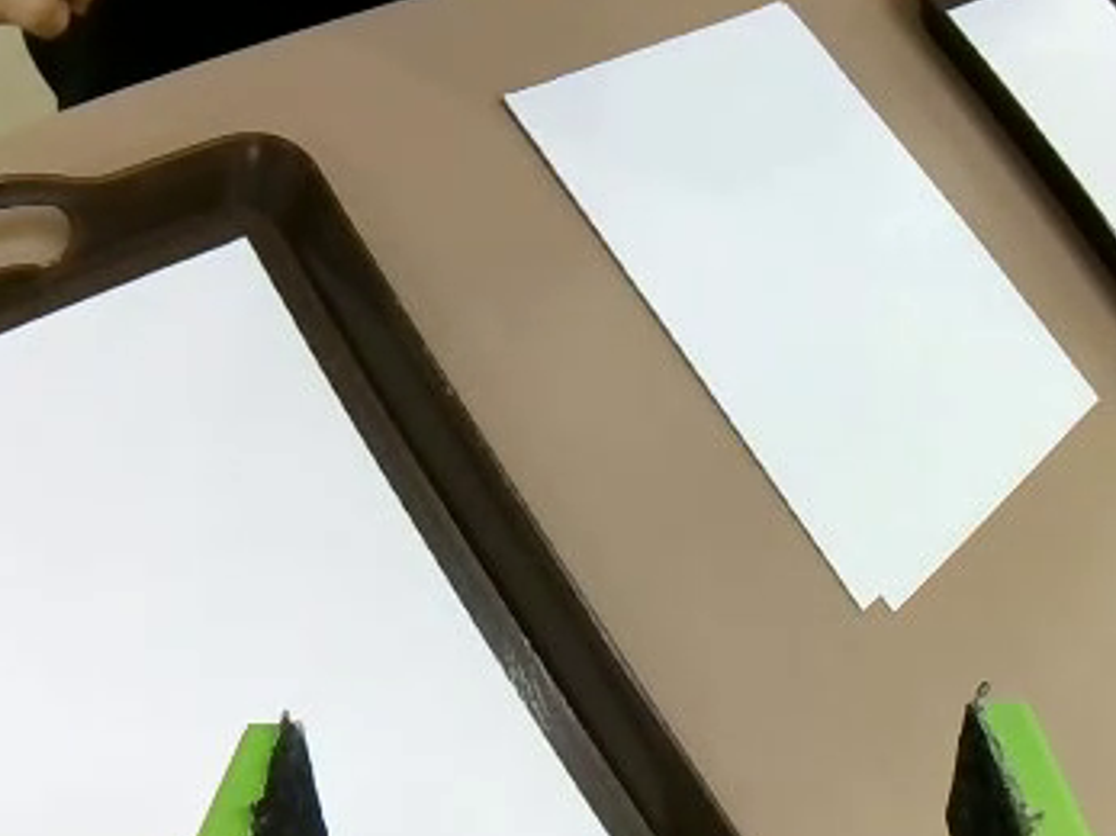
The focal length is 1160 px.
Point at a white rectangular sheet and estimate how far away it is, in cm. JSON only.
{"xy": [853, 329], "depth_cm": 57.5}
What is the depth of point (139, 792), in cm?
35.9
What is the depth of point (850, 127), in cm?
63.9
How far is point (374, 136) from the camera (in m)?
0.51
